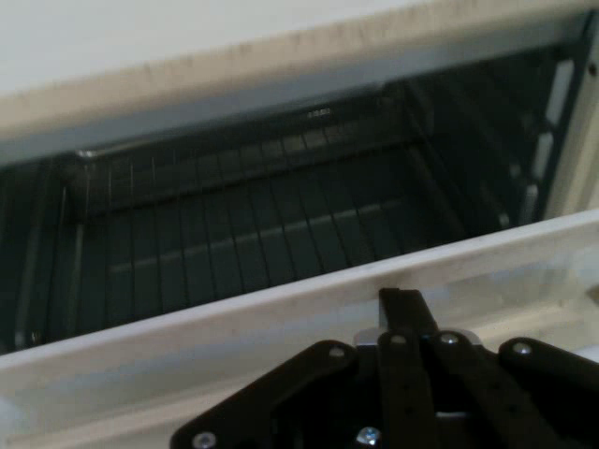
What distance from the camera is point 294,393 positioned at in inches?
4.72

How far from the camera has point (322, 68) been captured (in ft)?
0.775

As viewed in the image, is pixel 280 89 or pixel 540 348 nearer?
pixel 540 348

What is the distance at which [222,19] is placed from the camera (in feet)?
0.778

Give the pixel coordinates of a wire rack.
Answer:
(244, 224)

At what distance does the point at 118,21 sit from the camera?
248 mm

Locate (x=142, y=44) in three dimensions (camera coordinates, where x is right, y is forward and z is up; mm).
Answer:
(-64, 231, 73)

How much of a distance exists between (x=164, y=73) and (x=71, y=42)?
0.155 feet

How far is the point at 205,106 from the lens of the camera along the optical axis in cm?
23.6

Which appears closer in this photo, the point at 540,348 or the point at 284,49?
the point at 540,348

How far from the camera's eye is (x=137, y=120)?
0.769 ft

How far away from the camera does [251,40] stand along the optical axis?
0.224 m

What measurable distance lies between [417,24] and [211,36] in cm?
8.4

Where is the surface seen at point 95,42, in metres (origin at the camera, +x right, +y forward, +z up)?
(-0.084, 0.236, 0.075)

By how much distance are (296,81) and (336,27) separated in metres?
0.027

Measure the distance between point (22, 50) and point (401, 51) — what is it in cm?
15.9

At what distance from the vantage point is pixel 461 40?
241mm
